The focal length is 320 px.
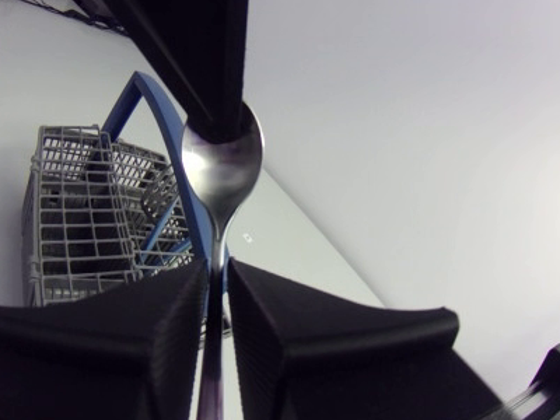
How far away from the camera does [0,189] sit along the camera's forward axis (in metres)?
0.268

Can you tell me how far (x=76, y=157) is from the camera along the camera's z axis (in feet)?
0.850

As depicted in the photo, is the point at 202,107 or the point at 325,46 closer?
the point at 202,107

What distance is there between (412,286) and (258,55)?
0.712 meters

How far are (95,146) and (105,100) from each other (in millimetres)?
354

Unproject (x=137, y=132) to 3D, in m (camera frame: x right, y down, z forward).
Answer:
(-0.267, -0.147, 0.547)

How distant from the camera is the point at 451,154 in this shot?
2.115 feet

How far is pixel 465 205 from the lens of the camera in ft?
2.145

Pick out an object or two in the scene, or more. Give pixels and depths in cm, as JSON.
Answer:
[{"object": "metal spoon", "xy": [223, 158], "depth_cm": 10.5}, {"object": "basket", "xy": [88, 213], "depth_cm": 21.7}]

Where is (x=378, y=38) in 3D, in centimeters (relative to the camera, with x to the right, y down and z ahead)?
(24.7, -38.7, 64.3)

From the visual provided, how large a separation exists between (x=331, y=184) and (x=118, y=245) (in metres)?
0.619

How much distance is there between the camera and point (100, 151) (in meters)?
0.267

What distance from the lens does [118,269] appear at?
205 millimetres

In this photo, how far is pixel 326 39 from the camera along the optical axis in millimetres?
690

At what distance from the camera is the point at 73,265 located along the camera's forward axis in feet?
0.604

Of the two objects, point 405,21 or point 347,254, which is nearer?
point 405,21

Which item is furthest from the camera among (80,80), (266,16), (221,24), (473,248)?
(266,16)

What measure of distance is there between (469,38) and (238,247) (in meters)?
0.678
